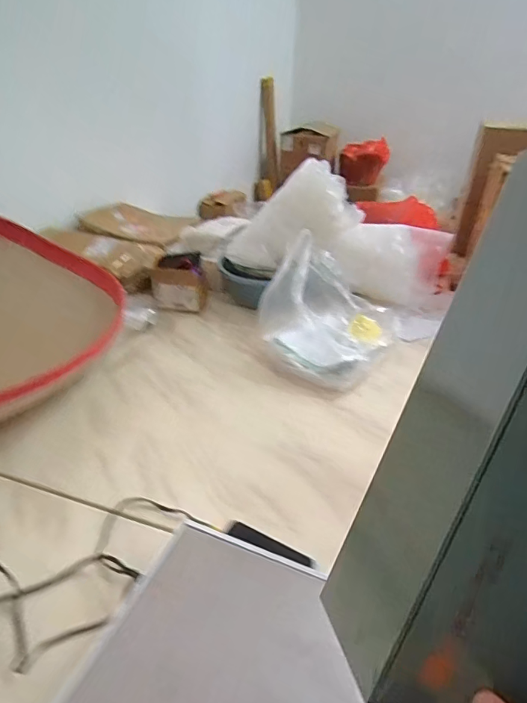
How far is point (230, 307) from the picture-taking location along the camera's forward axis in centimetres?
138.2

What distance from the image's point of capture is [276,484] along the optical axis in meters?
0.798

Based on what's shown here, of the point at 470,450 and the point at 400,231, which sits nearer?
the point at 470,450

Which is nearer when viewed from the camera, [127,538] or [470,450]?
[127,538]

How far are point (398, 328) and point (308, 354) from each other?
0.297 m

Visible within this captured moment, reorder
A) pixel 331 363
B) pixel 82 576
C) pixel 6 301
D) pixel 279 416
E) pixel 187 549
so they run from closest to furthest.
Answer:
1. pixel 187 549
2. pixel 82 576
3. pixel 279 416
4. pixel 331 363
5. pixel 6 301

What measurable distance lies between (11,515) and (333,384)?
66.4 centimetres

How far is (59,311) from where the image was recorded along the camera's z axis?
1.240 m

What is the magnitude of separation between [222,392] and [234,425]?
114 millimetres

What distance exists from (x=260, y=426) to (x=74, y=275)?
716mm

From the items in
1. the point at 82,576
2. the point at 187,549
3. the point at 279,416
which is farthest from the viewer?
the point at 279,416

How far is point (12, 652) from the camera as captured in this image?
0.561m

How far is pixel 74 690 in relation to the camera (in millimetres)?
401

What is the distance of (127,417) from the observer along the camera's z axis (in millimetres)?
928

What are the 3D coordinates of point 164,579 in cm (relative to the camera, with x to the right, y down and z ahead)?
(-11.0, 25.3, 50.5)

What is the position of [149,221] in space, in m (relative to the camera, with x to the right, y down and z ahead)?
(-0.422, -0.479, 1.688)

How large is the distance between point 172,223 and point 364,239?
0.745m

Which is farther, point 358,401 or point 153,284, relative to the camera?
point 153,284

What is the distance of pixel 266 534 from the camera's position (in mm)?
706

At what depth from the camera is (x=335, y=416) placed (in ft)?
3.160

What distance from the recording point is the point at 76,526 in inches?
28.31

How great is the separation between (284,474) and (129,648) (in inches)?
16.40

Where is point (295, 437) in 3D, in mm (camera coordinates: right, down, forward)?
(63, 172, 908)
